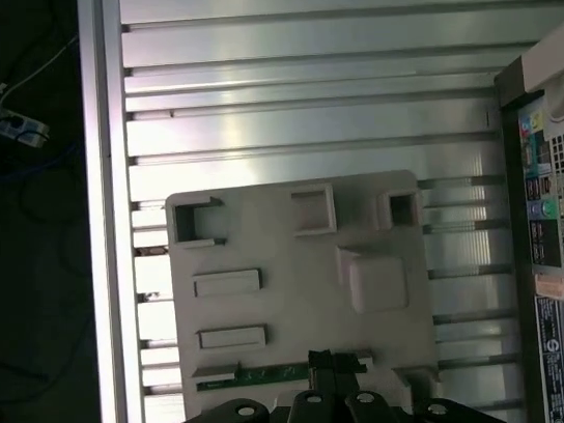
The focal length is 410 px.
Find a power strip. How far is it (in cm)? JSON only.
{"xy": [30, 132], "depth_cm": 115.4}
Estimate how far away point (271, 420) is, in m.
0.114
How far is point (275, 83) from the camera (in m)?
0.365
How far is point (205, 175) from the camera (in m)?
0.358
